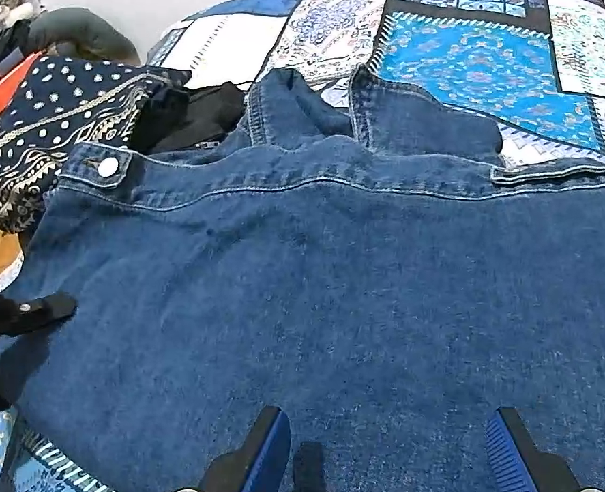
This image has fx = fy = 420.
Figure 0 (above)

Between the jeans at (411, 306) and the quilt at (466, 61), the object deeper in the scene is the quilt.
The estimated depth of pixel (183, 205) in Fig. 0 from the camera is 272mm.
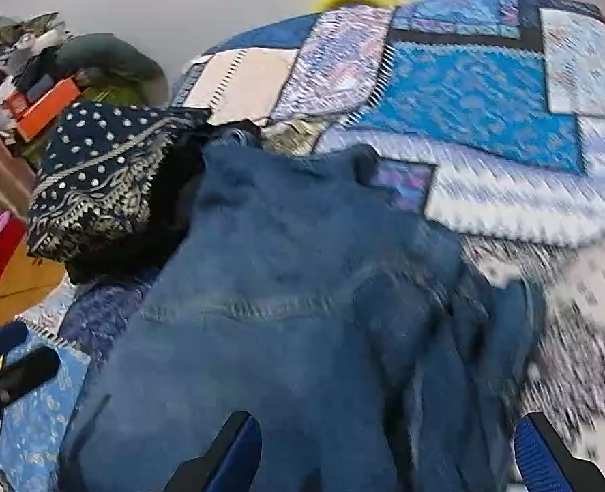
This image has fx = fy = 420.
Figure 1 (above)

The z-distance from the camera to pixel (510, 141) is 393mm.
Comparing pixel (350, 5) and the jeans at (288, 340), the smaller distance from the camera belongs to the jeans at (288, 340).
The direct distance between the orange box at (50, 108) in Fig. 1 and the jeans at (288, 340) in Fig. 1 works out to 1597mm.
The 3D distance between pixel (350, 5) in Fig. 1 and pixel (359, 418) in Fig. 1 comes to 1405mm.
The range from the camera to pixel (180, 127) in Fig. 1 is 485mm.
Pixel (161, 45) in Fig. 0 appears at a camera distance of 624mm.
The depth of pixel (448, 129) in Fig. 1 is 424mm.
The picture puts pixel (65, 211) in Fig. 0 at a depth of 296mm.
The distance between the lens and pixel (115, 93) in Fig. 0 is 402mm.
